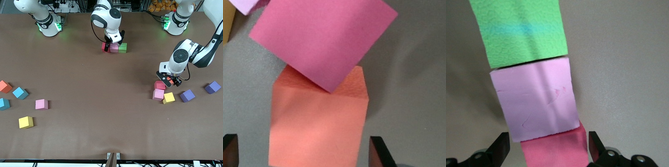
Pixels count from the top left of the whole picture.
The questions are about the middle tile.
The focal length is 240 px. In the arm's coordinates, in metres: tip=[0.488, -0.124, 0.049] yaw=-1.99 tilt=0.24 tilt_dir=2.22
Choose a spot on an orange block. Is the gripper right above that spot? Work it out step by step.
Orange block: pixel (317, 131)
Where the gripper would land: (303, 150)
Offset right in the image ≈ 0.010 m
Offset up in the image ≈ 0.017 m
Image right, in the arm's axes = (cos(yaw), sin(yaw)) = (cos(-1.99), sin(-1.99)) = (-0.407, -0.913)
Image up, in the arm's axes = (-sin(yaw), cos(yaw)) = (0.913, -0.407)
Move = offset right * image right + offset up * image up = 0.010 * (-0.407, -0.913) + 0.017 * (0.913, -0.407) = (0.011, -0.016) m
Goal = tip + move = (0.488, -0.124) + (0.011, -0.016) = (0.499, -0.140) m
Distance to move = sqrt(0.011^2 + (-0.016)^2) = 0.019 m
Lined up (within 0.02 m)? 0.019 < 0.02, so yes
